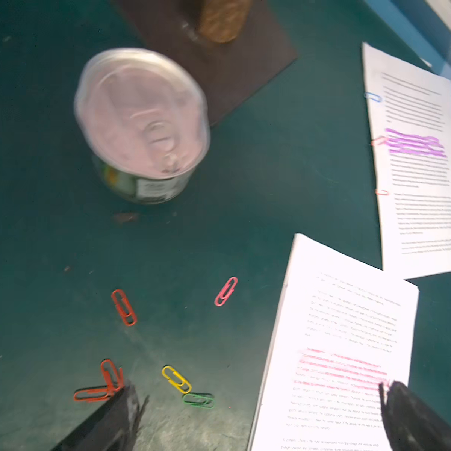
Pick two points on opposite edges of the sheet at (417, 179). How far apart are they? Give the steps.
Physical size ≈ 29.7 cm
Edge pixels: (406, 62), (427, 274)
Apparent size = √((427 − 406)² + (274 − 62)²) = 213 px
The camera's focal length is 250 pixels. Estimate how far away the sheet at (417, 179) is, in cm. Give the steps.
Distance = focal length × physical size / apparent size = 250 × 29.7 / 213 = 34.9 cm
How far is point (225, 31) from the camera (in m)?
0.23
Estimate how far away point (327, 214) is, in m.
0.29
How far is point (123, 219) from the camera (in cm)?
19.8
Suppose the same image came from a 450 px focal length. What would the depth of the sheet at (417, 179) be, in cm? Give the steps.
Distance = focal length × physical size / apparent size = 450 × 29.7 / 213 = 62.7 cm
